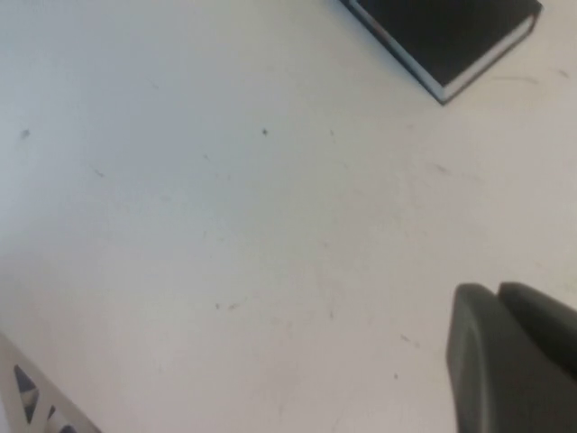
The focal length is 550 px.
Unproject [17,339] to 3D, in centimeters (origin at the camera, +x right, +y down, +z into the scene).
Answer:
(-20.5, 8.5, 42.0)

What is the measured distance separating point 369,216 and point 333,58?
0.372 ft

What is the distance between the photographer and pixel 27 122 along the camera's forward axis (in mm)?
444

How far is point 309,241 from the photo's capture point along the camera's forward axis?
1.197ft

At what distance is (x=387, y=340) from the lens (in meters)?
0.341

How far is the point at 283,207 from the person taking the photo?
0.373 m

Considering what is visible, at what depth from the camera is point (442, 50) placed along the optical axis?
0.336m

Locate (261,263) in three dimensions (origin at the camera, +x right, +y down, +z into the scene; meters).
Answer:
(-0.018, 0.024, 0.372)

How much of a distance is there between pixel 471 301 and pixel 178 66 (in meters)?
0.351

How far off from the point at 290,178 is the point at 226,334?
0.115m

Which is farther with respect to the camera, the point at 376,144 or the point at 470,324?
the point at 376,144

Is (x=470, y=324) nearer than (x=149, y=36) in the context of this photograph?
Yes

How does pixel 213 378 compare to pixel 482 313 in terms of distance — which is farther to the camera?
pixel 213 378

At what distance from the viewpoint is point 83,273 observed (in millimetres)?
412

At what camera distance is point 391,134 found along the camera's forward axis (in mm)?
359

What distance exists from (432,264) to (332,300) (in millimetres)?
67

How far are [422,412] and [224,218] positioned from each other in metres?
0.180

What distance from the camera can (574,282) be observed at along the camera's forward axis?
1.049 feet

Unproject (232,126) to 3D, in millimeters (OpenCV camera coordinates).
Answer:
(-39, -73, 392)

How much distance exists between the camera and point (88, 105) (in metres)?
0.428
